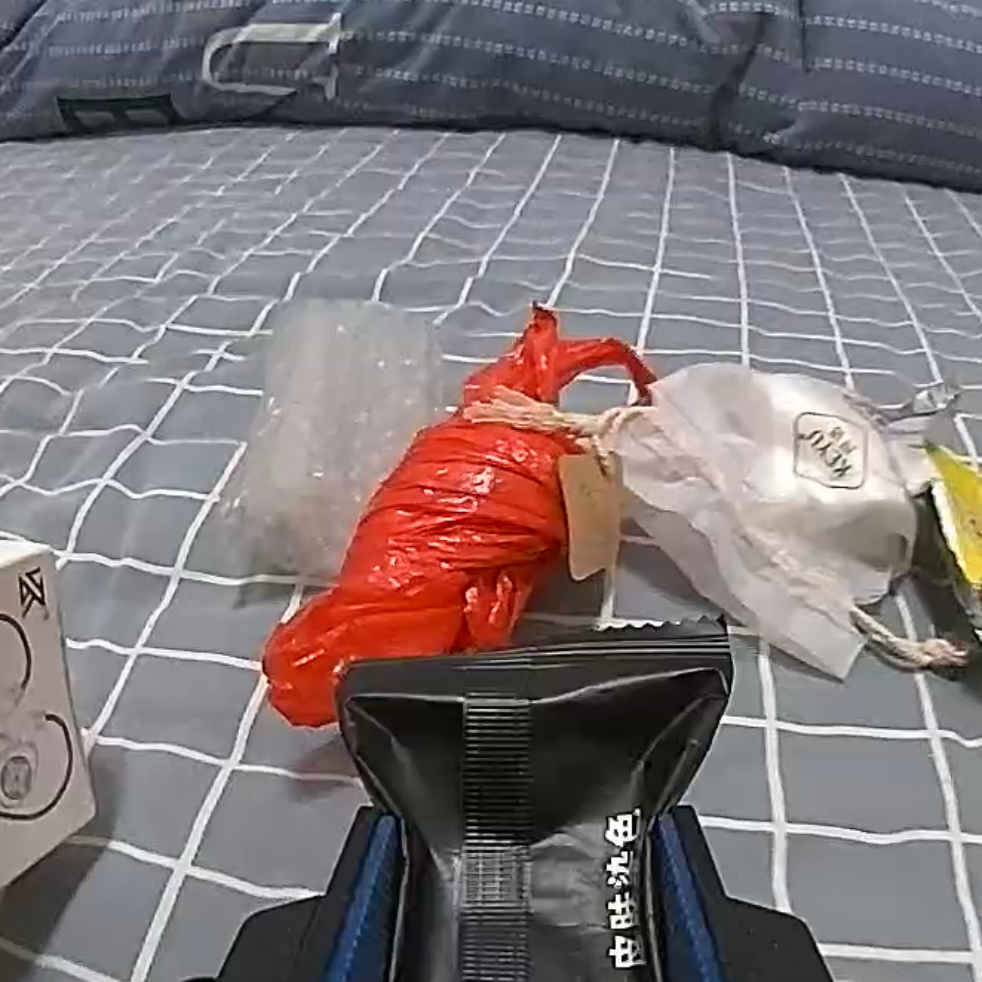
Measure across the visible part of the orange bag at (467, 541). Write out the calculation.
Real size ≈ 5.2 cm
Edge pixels: (385, 479), (535, 592)
Size in pixels = √((535 − 385)² + (592 − 479)²) = 188 px
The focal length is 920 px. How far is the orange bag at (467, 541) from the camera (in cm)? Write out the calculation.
Depth = focal length × real size ÷ size in pixels = 920 × 5.2 ÷ 188 = 25.4 cm
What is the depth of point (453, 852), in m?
0.118
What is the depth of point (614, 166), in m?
0.664
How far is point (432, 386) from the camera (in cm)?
33.4
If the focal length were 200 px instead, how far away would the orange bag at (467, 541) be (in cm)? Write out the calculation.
Depth = focal length × real size ÷ size in pixels = 200 × 5.2 ÷ 188 = 5.5 cm
